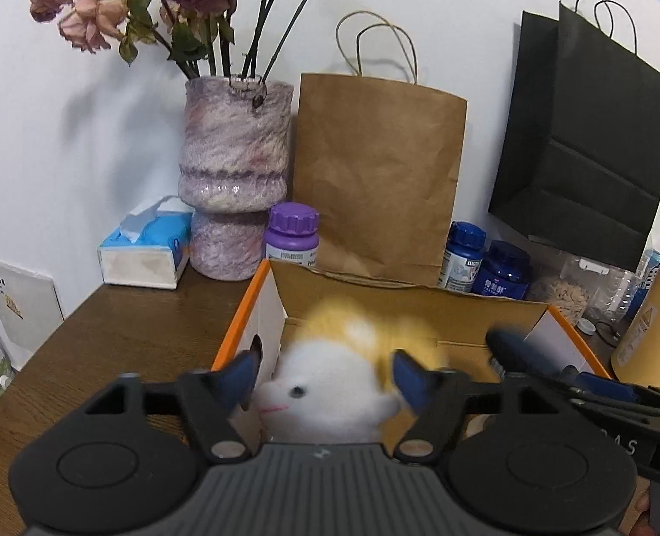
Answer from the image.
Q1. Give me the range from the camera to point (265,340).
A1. 25.2 cm

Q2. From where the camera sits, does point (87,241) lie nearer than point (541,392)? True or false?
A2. False

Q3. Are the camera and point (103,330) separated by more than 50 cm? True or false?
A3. False

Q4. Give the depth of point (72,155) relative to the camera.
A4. 41.1 cm

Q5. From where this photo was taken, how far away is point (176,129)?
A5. 40.1 cm

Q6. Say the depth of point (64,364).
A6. 20.8 cm

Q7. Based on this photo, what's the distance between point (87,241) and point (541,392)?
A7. 67.6 cm

